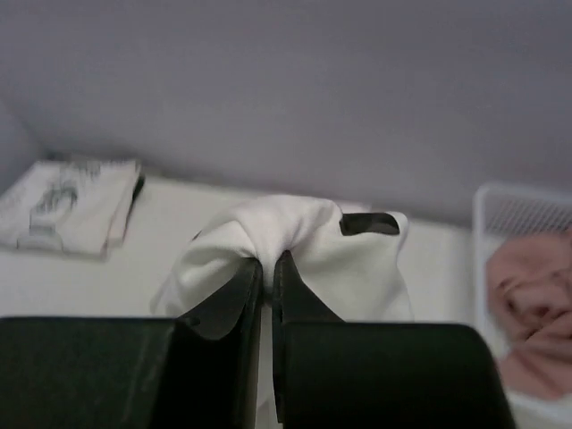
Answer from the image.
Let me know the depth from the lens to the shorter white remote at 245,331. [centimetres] No shorter white remote in view, so I can't say.
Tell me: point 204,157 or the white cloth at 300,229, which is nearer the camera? The white cloth at 300,229
